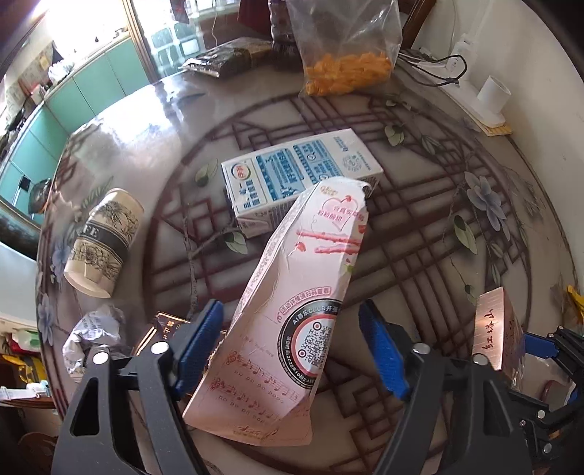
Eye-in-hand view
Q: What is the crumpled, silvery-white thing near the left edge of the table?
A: A crumpled wrapper or bag
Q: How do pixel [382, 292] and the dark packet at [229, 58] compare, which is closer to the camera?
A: Pixel [382, 292].
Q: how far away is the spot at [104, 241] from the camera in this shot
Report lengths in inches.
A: 5.2 inches.
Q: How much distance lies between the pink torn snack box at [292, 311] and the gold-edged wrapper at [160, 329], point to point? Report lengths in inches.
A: 3.9 inches.
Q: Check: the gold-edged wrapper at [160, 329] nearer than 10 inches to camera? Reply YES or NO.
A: YES.
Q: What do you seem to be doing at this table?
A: You seem to be picking up or sorting the packages and litter on the table.
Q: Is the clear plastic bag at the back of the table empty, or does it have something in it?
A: It has some orange pieces in the bottom.
